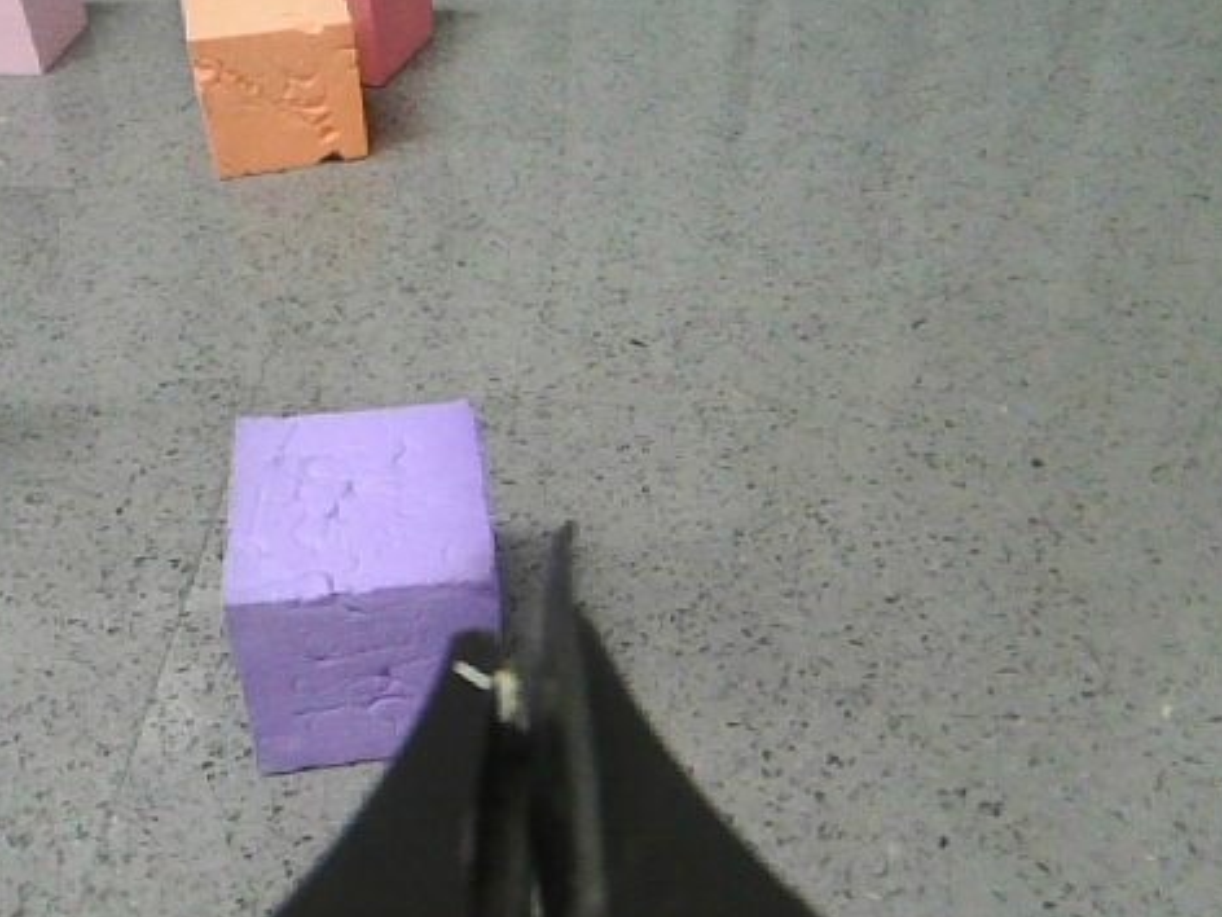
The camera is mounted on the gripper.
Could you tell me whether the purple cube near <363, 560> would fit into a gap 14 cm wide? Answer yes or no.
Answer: yes
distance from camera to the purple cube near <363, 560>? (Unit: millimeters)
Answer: It's 274 mm away.
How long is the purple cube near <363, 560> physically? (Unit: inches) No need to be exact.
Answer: 3 in.
